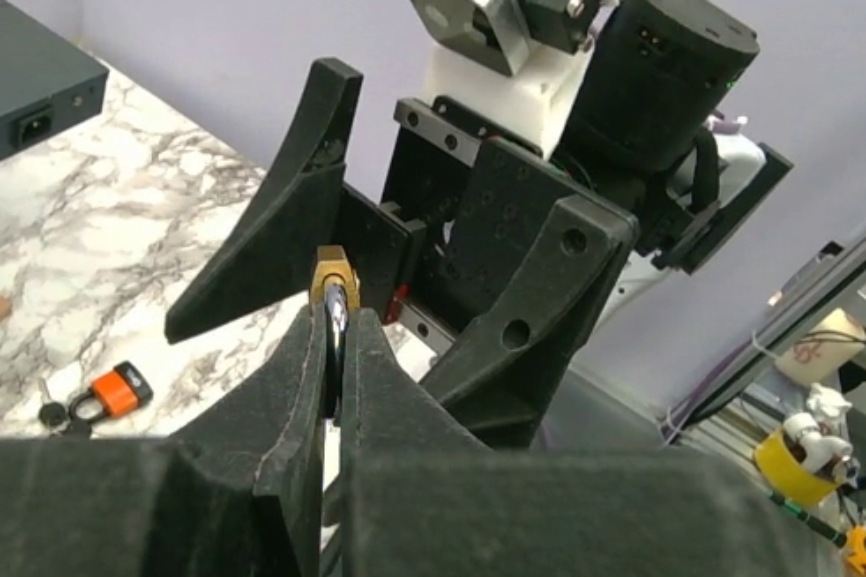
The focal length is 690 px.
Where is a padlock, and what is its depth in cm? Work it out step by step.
Pixel: (117, 392)
Edges: (95, 380), (118, 415)
Span in pixels = sqrt((118 - 95)^2 + (415 - 380)^2) = 42 px
Actual span: about 4.1 cm
Distance = focal length * actual span / span in pixels = 690 * 4.1 / 42 = 67.4 cm
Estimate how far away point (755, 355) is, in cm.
80.6
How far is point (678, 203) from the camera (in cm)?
33.1
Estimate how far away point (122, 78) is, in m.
1.039
